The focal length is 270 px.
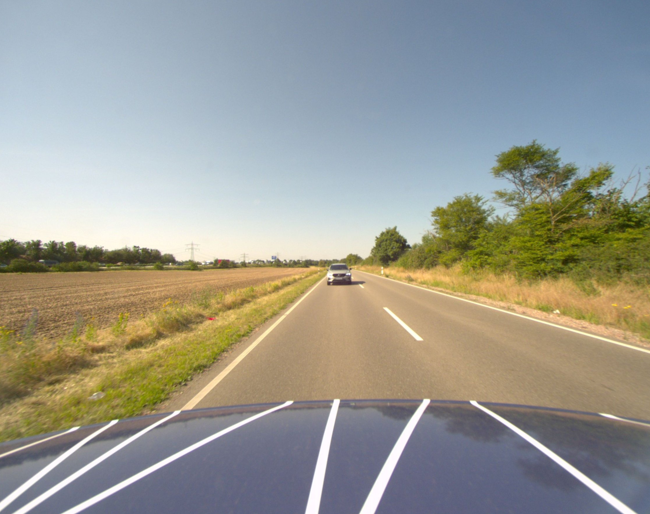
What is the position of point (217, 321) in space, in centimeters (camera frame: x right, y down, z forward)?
(-342, 211, 868)

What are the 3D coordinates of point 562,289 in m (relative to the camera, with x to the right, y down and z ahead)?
(9.27, 1.26, 9.86)

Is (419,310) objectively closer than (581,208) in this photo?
Yes

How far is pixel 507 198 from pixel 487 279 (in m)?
4.98

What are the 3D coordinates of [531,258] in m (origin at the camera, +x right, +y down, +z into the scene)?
(9.14, 0.09, 11.27)

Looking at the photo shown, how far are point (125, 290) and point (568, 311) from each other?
26325mm

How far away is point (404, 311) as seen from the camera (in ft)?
29.1

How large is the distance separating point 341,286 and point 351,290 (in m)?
2.44

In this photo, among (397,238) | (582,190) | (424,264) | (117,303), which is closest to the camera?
(582,190)

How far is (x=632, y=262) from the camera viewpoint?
8069 millimetres

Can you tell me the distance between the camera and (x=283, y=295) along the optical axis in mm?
14420

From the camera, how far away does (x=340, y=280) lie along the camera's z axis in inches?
768

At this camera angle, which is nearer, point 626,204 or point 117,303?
point 626,204

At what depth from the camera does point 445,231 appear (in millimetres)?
22222

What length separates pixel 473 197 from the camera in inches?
805

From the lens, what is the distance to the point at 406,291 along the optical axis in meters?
14.9

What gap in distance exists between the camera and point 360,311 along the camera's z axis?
29.8ft

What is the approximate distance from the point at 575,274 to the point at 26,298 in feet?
96.0

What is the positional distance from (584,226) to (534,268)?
7.77 ft

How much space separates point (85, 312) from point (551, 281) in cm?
1980

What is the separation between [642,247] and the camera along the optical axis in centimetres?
776

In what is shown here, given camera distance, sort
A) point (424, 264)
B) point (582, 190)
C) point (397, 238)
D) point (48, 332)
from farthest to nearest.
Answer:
point (397, 238) → point (424, 264) → point (582, 190) → point (48, 332)

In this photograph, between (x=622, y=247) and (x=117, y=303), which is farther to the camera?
(x=117, y=303)
